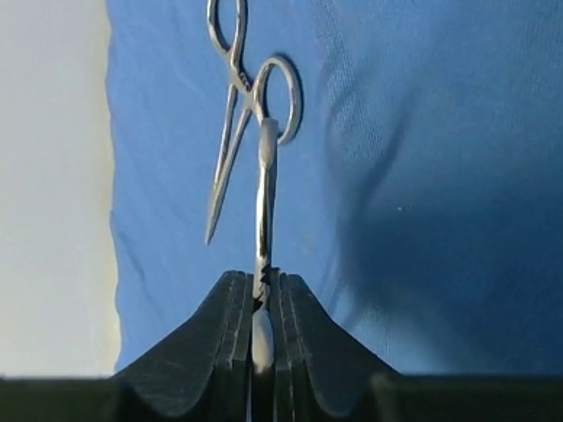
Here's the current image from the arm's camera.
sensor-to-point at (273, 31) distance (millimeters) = 165
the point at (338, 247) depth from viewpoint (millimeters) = 160
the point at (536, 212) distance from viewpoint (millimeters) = 99
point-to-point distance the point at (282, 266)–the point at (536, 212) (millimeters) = 109
